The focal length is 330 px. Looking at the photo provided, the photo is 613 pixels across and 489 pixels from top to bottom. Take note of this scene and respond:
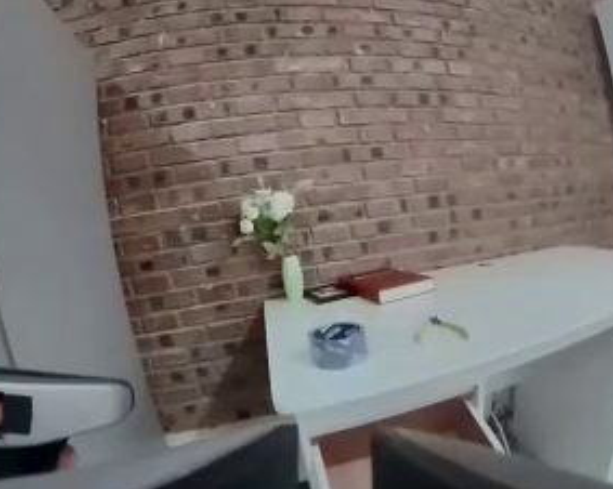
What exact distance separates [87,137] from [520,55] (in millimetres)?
1528

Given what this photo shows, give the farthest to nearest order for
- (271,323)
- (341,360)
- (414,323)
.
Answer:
(271,323) > (414,323) > (341,360)

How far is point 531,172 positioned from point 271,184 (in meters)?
1.00

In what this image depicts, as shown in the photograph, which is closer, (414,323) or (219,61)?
(414,323)

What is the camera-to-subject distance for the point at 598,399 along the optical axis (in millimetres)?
650

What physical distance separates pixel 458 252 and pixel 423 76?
0.62 meters

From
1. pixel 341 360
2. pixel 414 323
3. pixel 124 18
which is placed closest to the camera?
pixel 341 360

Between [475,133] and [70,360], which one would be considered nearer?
[70,360]

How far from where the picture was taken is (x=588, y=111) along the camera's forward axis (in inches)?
45.78

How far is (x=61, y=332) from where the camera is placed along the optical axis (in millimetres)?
491

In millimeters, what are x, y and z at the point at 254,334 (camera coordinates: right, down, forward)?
(-160, 269, 961)

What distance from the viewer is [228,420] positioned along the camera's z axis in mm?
957

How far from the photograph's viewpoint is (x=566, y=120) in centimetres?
113.8

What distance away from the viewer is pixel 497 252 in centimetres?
109.6

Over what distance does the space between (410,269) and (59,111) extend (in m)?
1.03

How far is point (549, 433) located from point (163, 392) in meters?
1.29

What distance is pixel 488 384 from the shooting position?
0.99 meters

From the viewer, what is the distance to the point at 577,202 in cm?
116.7

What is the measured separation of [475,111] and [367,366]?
3.397 ft

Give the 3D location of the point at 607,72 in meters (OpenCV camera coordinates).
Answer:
(1.499, -0.927, 1.186)

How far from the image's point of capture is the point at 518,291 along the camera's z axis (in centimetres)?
66.7

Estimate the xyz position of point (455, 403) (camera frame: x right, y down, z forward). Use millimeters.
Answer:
(269, 289, 515)
